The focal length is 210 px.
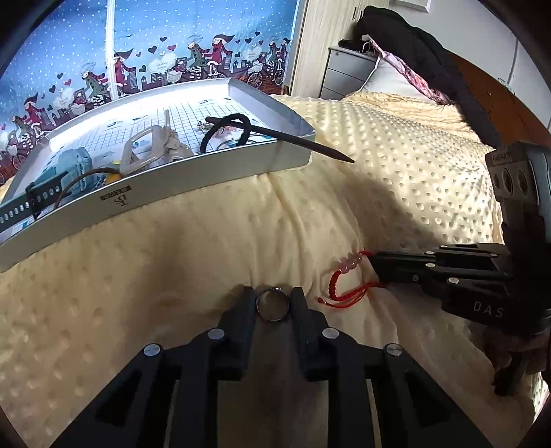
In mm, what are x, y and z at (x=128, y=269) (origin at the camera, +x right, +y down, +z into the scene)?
(-85, 17, 104)

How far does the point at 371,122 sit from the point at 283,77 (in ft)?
2.842

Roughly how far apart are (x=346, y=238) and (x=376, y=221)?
4.2 cm

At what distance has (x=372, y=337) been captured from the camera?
104 mm

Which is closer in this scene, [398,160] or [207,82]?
[398,160]

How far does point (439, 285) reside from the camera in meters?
0.093

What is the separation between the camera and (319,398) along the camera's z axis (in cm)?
8.1

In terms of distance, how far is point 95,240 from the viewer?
0.110 m

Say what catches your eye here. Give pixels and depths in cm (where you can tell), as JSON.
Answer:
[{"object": "dark stick", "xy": [303, 143], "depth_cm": 13.0}, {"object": "shallow white box", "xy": [220, 180], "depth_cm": 15.3}, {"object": "metal ring", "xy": [272, 303]}, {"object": "bed", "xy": [395, 165], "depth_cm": 22.2}, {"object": "hair tie", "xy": [247, 130]}, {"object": "watch strap", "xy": [31, 203]}]

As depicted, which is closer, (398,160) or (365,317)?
(365,317)

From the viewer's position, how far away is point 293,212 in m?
0.151

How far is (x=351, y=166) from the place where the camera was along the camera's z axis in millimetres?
204

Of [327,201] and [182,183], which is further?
[327,201]

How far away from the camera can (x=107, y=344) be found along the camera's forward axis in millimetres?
76

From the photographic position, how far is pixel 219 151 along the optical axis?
129mm

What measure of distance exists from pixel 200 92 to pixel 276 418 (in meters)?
0.397

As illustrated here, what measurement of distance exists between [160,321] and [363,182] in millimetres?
206

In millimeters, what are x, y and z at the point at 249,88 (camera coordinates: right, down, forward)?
(-31, -213, 241)
